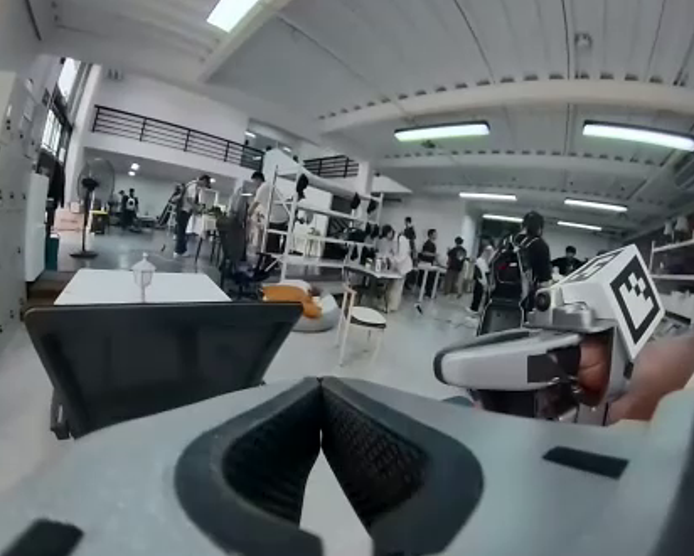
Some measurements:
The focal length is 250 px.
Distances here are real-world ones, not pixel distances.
**How far from point 465,61 is point 214,36?**
Somewhere around 2.42m.

**How far from point 224,76 is point 202,46?**
Somewhere around 0.63m.

**How far from point 304,123 is point 420,88?**
Somewhere around 1.98m.

**Going by depth from the camera, is point 214,36 the nearer one relative to point 224,76? Yes or no?**
yes

**how far behind point 465,61, depth-wise, is point 304,123?**
That's about 1.80m.

